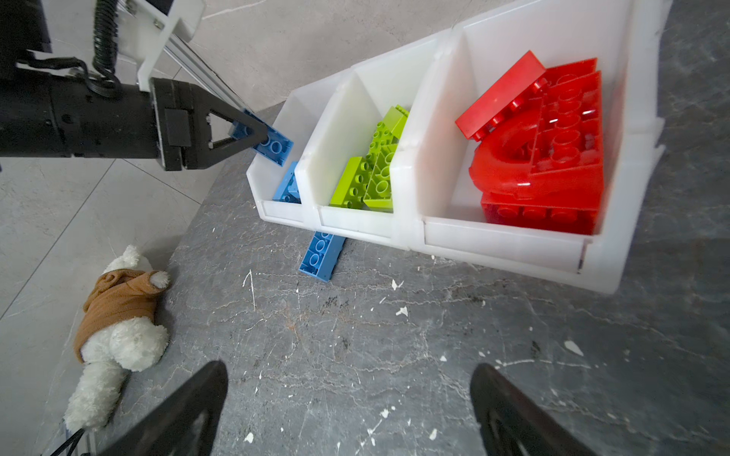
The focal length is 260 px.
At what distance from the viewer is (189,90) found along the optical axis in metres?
0.213

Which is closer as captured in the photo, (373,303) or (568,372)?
(568,372)

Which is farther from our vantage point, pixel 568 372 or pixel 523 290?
pixel 523 290

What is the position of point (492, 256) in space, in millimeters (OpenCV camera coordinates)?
(94, 18, 166)

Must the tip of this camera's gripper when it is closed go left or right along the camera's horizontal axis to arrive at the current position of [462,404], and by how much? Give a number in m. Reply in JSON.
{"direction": "right", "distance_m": 0.077}

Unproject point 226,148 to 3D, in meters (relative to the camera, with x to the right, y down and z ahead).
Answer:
(-0.120, -0.072, 0.249)

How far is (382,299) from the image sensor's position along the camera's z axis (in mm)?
238

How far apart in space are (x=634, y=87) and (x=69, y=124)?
1.124ft

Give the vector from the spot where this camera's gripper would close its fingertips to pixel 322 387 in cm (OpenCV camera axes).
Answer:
(-2.3, 8.6, 13.9)

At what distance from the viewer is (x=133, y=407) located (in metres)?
0.410

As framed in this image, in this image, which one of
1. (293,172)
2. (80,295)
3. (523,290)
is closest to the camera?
(523,290)

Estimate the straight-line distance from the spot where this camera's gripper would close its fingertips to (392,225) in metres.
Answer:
0.131

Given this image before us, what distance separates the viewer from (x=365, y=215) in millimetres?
231

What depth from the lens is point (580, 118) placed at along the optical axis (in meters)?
0.158

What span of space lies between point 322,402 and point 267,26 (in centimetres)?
59.8

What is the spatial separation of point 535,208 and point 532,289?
0.172ft

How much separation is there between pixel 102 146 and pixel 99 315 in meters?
0.418

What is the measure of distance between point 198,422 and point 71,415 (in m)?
0.560

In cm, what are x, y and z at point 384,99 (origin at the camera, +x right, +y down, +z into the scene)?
(4.2, -14.4, 30.6)

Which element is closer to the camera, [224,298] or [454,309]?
[454,309]

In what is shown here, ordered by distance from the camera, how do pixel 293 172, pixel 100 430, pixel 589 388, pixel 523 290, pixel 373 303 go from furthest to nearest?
pixel 100 430, pixel 293 172, pixel 373 303, pixel 523 290, pixel 589 388

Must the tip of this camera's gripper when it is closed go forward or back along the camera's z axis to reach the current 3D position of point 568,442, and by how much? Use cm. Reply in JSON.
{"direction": "back", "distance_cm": 3.4}

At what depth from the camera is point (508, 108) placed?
0.644ft

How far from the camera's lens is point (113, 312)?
0.463 m

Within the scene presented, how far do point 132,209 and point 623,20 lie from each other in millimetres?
833

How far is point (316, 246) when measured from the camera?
0.945ft

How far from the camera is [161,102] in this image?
0.196 m
